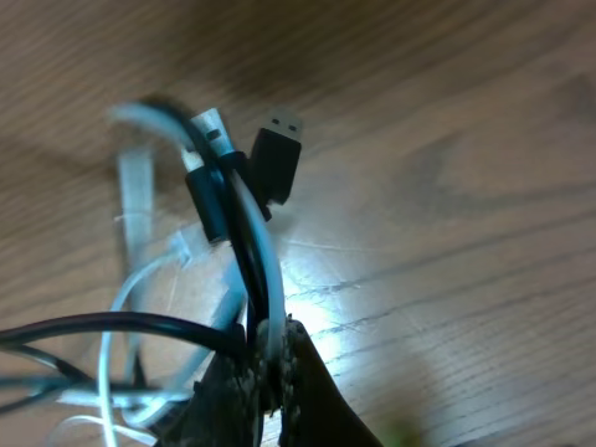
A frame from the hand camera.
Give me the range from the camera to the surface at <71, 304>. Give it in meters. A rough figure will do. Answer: Looks like 0.21m.
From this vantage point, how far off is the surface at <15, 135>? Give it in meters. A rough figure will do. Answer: Estimated at 0.18m.
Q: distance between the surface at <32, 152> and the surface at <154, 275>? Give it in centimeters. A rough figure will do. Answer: The distance is about 9cm.
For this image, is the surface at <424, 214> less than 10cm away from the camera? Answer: no
